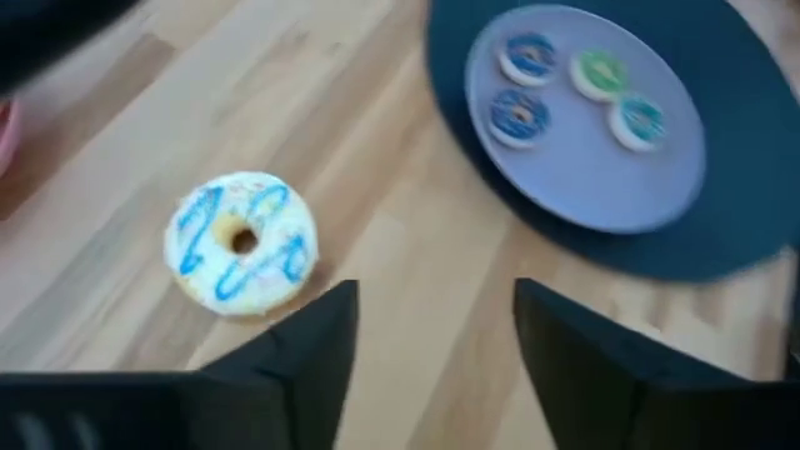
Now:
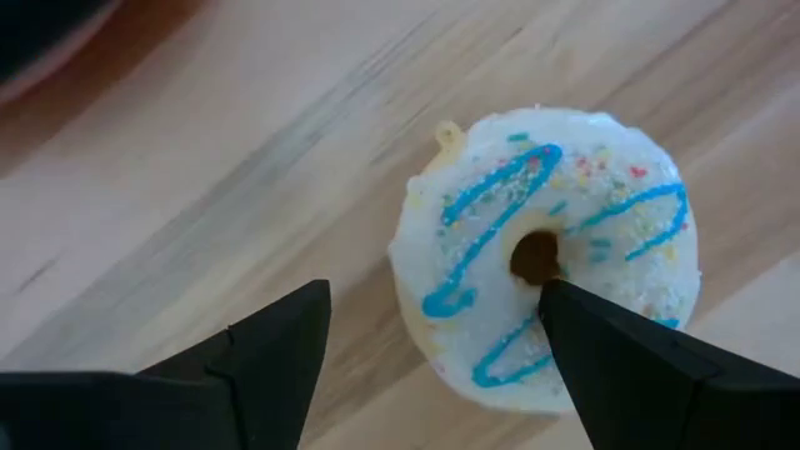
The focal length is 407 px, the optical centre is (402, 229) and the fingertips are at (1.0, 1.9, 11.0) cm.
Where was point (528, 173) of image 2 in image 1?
[210, 199]
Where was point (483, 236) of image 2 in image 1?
[199, 231]
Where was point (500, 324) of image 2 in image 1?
[220, 265]
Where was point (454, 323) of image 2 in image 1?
[196, 272]
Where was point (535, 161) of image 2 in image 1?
[211, 194]
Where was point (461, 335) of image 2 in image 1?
[202, 277]
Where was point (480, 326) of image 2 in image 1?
[210, 269]
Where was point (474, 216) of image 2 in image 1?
[192, 224]
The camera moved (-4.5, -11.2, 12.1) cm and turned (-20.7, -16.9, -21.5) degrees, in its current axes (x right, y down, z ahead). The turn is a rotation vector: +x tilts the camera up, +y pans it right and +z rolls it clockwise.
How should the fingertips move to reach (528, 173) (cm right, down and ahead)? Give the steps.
Match in image 1: (210, 199)
Lens distortion: small
Without the rotation = (210, 199) rotated by (20.7, 16.9, 21.5) degrees = (379, 1)
Shift in y = 1 - 173 = -172 px
Pixels from centre = 1 - 229 = -228 px
Depth = (focal length · move down - pixels from centre · move ahead) / shift = (407 · (-11.2) - (-228) · 12.1) / (-172) = (-4558.4 - (-2758.8)) / (-172) = -1799.6 / (-172) = 10.5 cm
Right of the camera = (x - centre x) · depth / focal length = (528 - 402) · 10.5 / 407 = 3.3 cm
Down from the camera = (y - centre y) · depth / focal length = (173 - 229) · 10.5 / 407 = -1.4 cm
Offset = (right, down, depth) - fingertips = (3.3, -1.4, 10.5) - (1.0, 1.9, 11.0) = (2.3, -3.3, -0.5) cm
Is that point where the fingertips would close? no
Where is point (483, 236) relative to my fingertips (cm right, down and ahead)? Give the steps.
Match in image 1: (199, 231)
Lens distortion: small
Without the rotation = (199, 231) rotated by (20.7, 16.9, 21.5) degrees = (361, 32)
Shift in y = 32 - 236 = -204 px
Pixels from centre = 32 - 229 = -197 px
Depth = (focal length · move down - pixels from centre · move ahead) / shift = (407 · (-11.2) - (-197) · 12.1) / (-204) = (-4558.4 - (-2383.7)) / (-204) = -2174.7 / (-204) = 10.7 cm
Right of the camera = (x - centre x) · depth / focal length = (483 - 402) · 10.7 / 407 = 2.1 cm
Down from the camera = (y - centre y) · depth / focal length = (236 - 229) · 10.7 / 407 = 0.2 cm
Offset = (right, down, depth) - fingertips = (2.1, 0.2, 10.7) - (1.0, 1.9, 11.0) = (1.1, -1.7, -0.3) cm
Is that point where the fingertips would close? maybe
